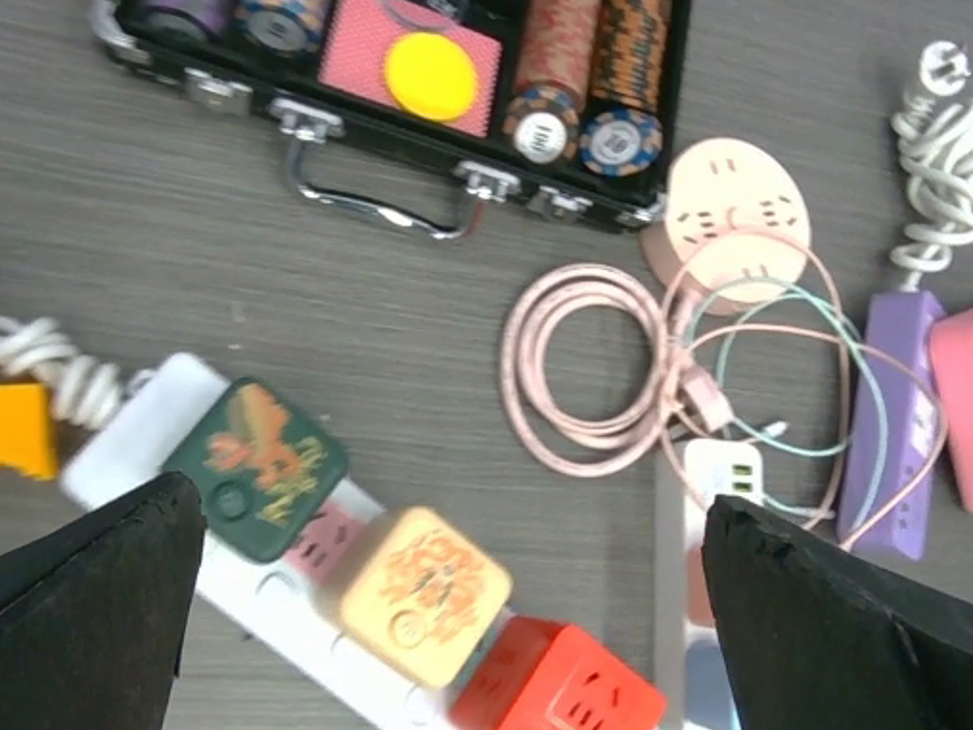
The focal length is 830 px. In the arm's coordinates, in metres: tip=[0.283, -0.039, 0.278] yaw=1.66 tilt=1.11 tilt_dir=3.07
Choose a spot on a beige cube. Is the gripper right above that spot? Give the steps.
Beige cube: at (424, 591)
Going straight down, the gripper lands at: (298, 552)
Error right in the image ≈ 0.042 m
Error up in the image ≈ -0.016 m
Image right, in the arm's axes = (cos(yaw), sin(yaw)) = (cos(1.66), sin(1.66)) = (-0.089, 0.996)
Image up, in the arm's axes = (-sin(yaw), cos(yaw)) = (-0.996, -0.089)
Move = error right × image right + error up × image up = 0.042 × (-0.089, 0.996) + (-0.016) × (-0.996, -0.089) = (0.012, 0.043) m
Goal = tip + move = (0.283, -0.039) + (0.012, 0.043) = (0.295, 0.004) m
Length of the move = √(0.012² + 0.043²) = 0.045 m
Lined up (within 0.02 m)? 0.045 ≥ 0.02, so no
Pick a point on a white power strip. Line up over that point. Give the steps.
White power strip: at (261, 594)
Going straight down, the gripper lands at: (298, 552)
Error right in the image ≈ -0.016 m
Error up in the image ≈ -0.019 m
Image right, in the arm's axes = (cos(yaw), sin(yaw)) = (cos(1.66), sin(1.66)) = (-0.089, 0.996)
Image up, in the arm's axes = (-sin(yaw), cos(yaw)) = (-0.996, -0.089)
Move = error right × image right + error up × image up = -0.016 × (-0.089, 0.996) + (-0.019) × (-0.996, -0.089) = (0.020, -0.014) m
Goal = tip + move = (0.283, -0.039) + (0.020, -0.014) = (0.303, -0.053) m
Length of the move = √(0.020² + (-0.014)²) = 0.024 m
Lined up before moving (within 0.02 m)? 0.024 ≥ 0.02, so no
